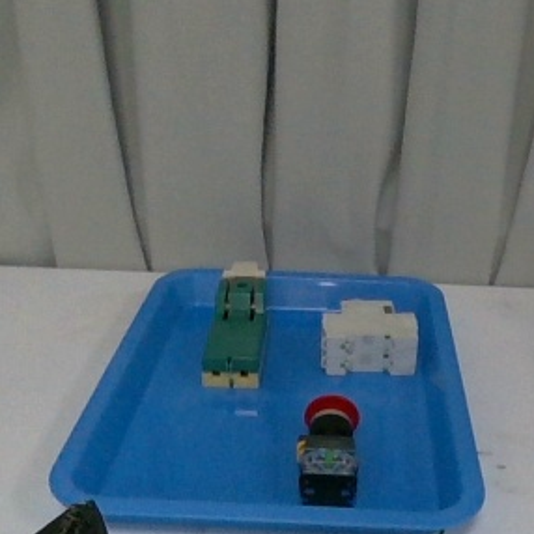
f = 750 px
Say the depth of the white block near (x=370, y=340). (in inches) Roughly is fine.

23

How wide is the white block near (x=370, y=340), so I know how far to open the claw (inches)? Roughly is fine.

3

Out of the green-and-beige block near (x=236, y=325) and the button near (x=331, y=449), which is closer in?

button

Give me the width of the green-and-beige block near (x=236, y=325), please. (in inches) Roughly is fine.

2

What depth does the camera see the blue tray near (x=180, y=435) at (inches)? Roughly is fine.

21

